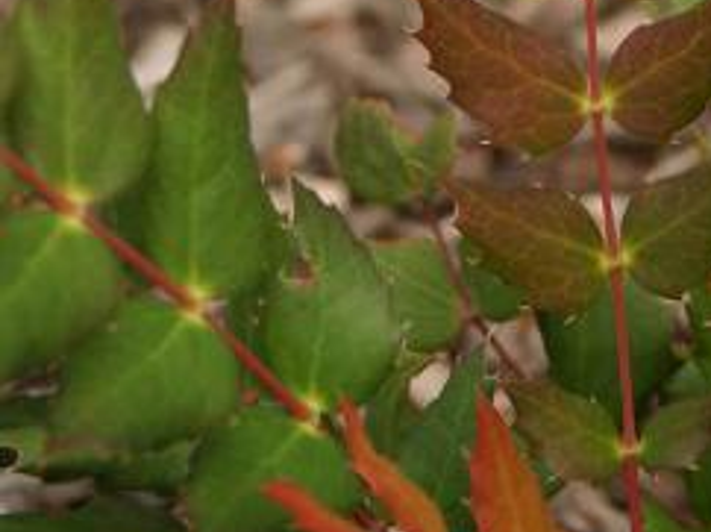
**Question:** Let's figure out how wide the green leaflet @ [207, 169] is. I need it in cm. Digits only.
**Answer:** 1.9

**Question:** What would a ruler say the green leaflet @ [207, 169] is, lengthwise (cm)? Digits only.
**Answer:** 4.9

**Question:** The green leaflet @ [207, 169] — depth (cm)? Digits only.
**Answer:** 61.6

